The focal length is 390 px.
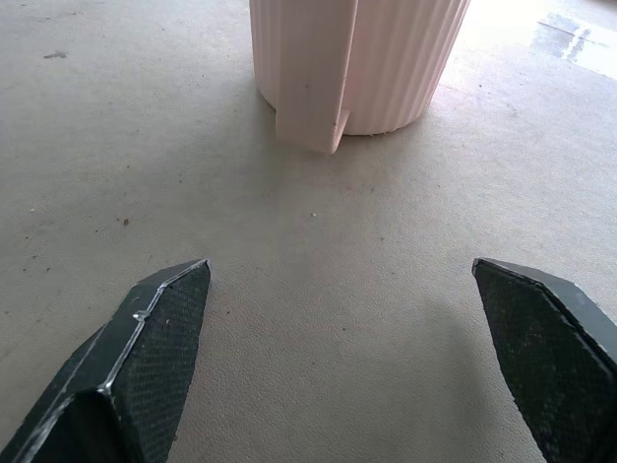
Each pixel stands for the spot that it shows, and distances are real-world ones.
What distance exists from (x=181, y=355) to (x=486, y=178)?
123 millimetres

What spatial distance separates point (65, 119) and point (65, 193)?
1.66 inches

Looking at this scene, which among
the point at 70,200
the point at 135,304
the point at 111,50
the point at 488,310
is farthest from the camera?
the point at 111,50

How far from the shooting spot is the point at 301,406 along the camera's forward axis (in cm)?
8.8

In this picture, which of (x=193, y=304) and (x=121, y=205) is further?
(x=121, y=205)

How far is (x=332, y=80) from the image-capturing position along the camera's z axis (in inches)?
4.41

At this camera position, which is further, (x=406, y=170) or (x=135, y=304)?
(x=406, y=170)

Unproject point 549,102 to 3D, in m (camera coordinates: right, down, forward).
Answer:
(0.116, -0.062, 0.187)

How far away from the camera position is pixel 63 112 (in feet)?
0.489

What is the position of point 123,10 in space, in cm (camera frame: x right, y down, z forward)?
(-10.1, -12.1, 20.9)

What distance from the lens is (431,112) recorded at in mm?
171

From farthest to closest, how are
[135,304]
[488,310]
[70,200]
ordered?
[70,200] → [488,310] → [135,304]

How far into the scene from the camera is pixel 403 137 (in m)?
0.157

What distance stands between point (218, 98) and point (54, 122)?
0.208ft

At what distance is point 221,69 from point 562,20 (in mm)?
227

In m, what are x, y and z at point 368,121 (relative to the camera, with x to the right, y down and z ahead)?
(0.022, -0.041, 0.146)

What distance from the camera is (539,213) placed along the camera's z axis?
0.137 meters

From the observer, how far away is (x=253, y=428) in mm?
85

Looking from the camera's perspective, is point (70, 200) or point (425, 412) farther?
point (70, 200)

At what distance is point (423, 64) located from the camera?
0.131 m

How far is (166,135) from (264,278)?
0.074 metres

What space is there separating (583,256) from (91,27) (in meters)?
0.240

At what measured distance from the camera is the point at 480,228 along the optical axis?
13.0 cm
